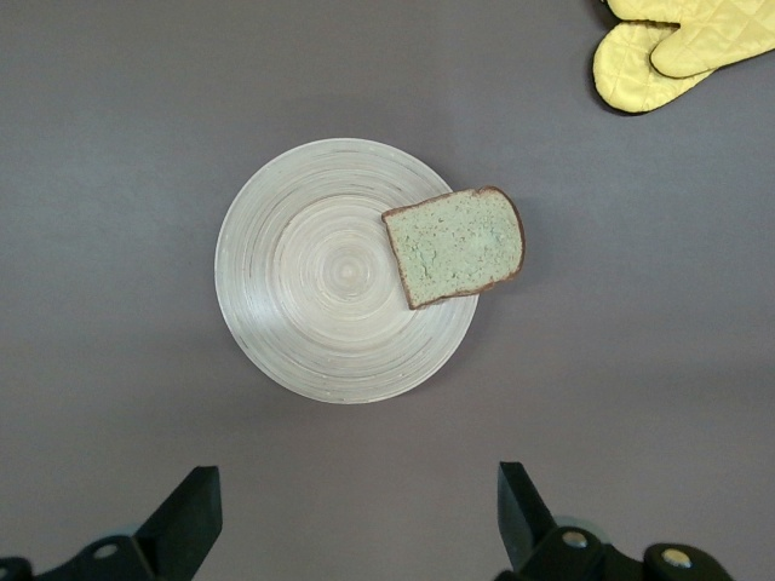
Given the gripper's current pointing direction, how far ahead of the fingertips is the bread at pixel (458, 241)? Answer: about 34.6 centimetres
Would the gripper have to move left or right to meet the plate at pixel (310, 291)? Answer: left
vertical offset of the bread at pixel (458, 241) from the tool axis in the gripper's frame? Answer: up: 9.0 centimetres
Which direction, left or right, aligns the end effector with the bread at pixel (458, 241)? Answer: right
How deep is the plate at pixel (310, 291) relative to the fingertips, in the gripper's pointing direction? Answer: about 40.5 centimetres
